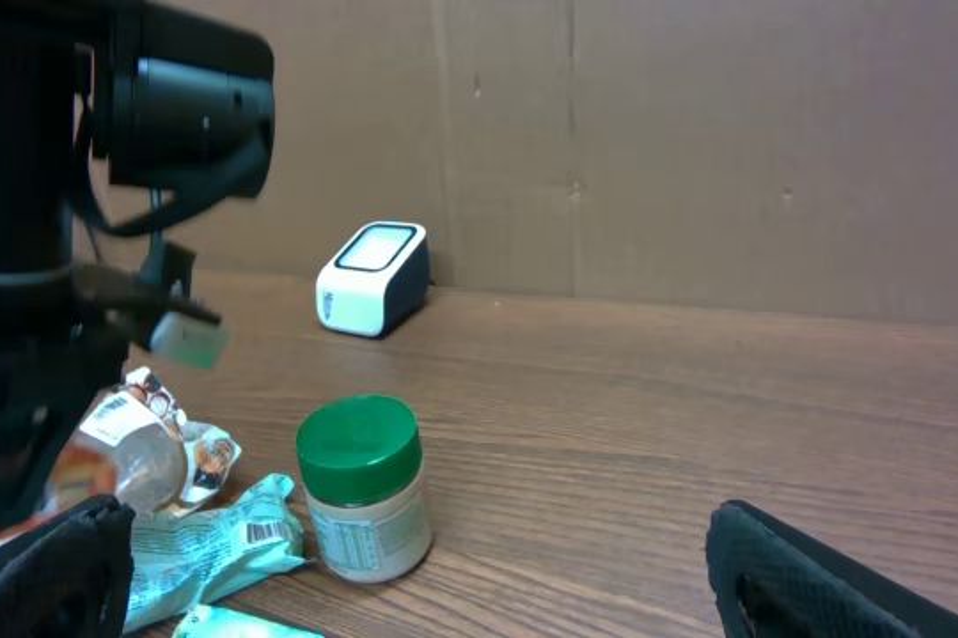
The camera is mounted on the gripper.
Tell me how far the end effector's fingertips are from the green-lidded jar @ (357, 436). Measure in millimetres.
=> The fingertips are 215 millimetres from the green-lidded jar @ (357, 436).
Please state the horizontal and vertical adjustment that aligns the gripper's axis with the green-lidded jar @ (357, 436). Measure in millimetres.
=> The in-plane displacement from the gripper axis to the green-lidded jar @ (357, 436) amounts to 41 millimetres to the left and 113 millimetres down.
